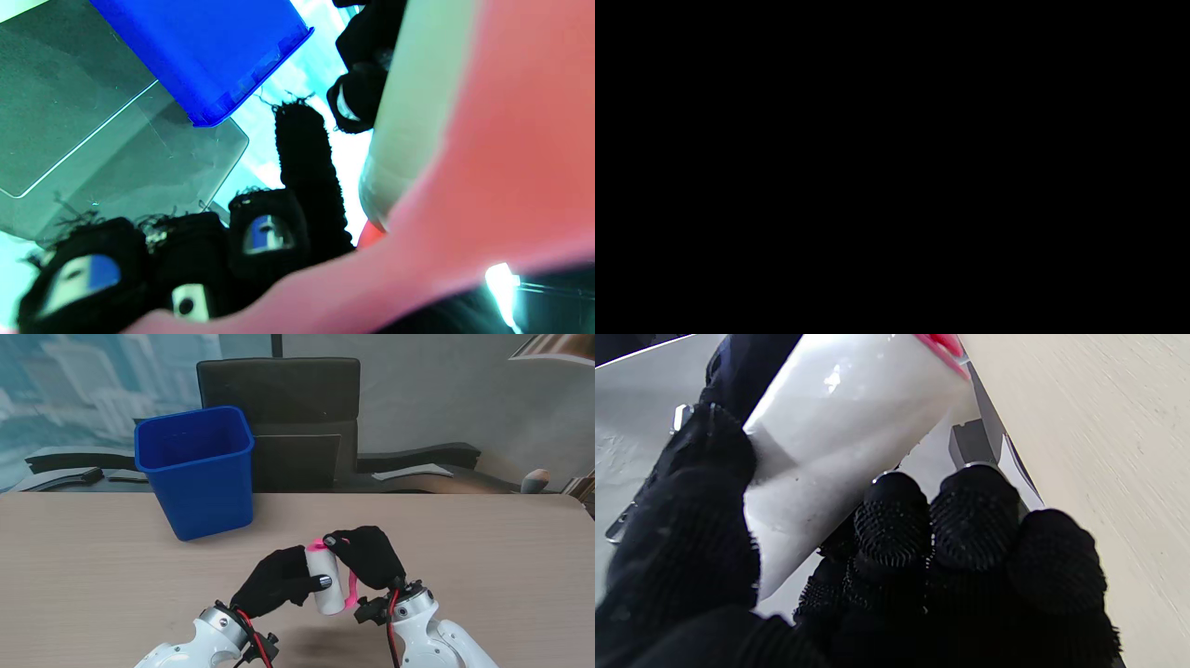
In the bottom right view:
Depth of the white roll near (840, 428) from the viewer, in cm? About 9.6 centimeters.
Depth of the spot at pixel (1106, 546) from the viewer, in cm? About 40.0 centimeters.
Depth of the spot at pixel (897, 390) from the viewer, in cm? About 9.0 centimeters.
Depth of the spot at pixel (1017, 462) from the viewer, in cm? About 69.5 centimeters.
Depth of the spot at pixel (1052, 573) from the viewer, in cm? About 8.8 centimeters.
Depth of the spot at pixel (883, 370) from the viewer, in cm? About 8.7 centimeters.
